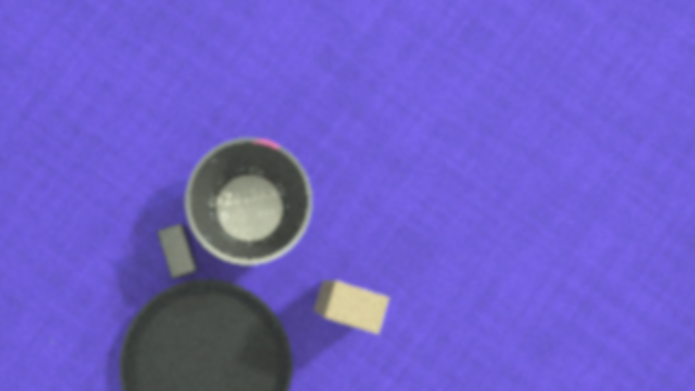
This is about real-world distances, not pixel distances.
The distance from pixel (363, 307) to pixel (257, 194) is 11.5 centimeters.
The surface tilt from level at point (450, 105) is 0 deg.
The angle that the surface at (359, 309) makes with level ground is 0 deg.
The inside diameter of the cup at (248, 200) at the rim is 5.6 centimeters.
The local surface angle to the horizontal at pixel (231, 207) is 1 deg.
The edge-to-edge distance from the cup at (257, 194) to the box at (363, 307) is 2.4 centimeters.
